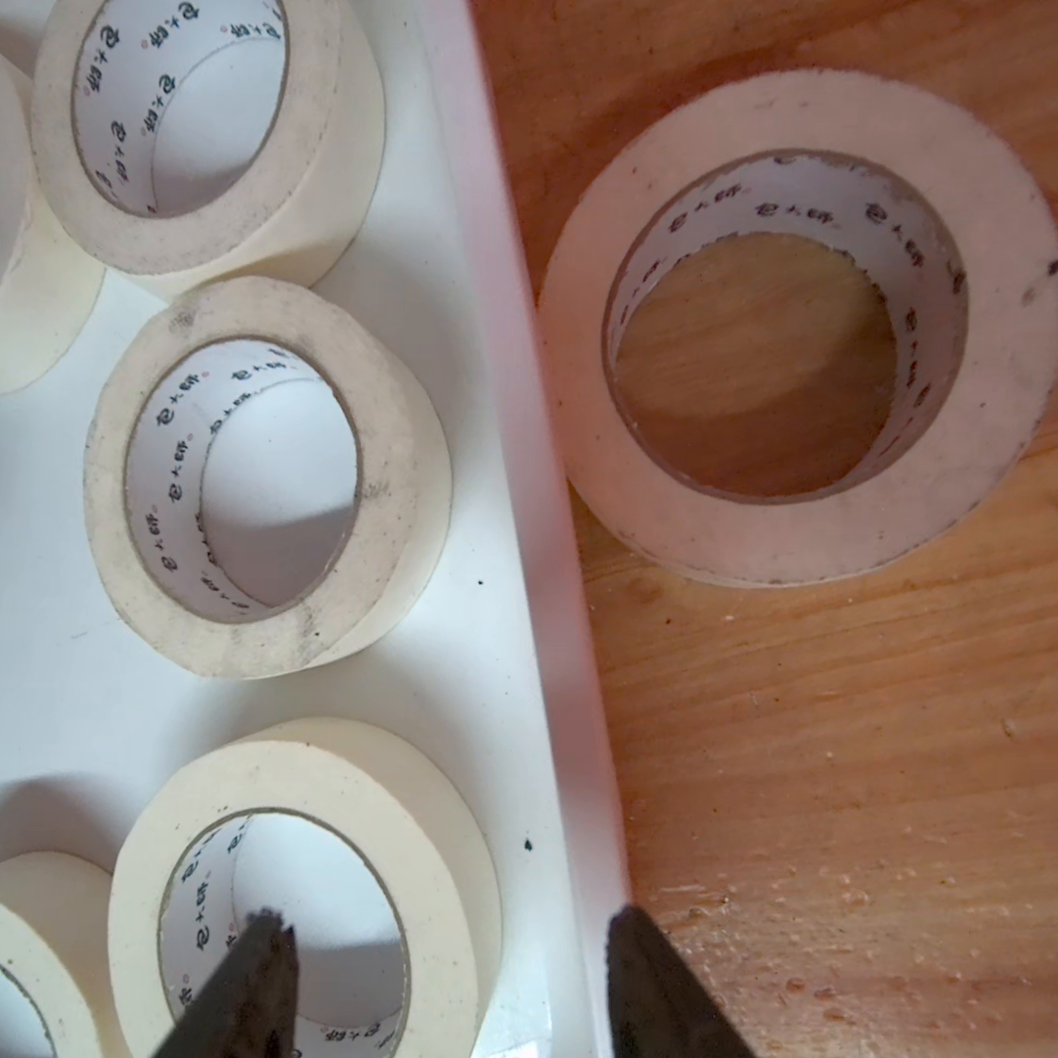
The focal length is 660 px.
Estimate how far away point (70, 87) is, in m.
0.209
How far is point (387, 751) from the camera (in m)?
0.201
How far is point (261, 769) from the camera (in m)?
0.190
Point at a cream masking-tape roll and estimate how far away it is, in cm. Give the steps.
Position in the image: (848, 160)
Opposite edges: (770, 75), (841, 576)
Apparent size = √((841 - 770)² + (576 - 75)²) = 506 px
Physical size ≈ 11.6 cm
Depth = focal length × physical size / apparent size = 660 × 11.6 / 506 = 15.1 cm
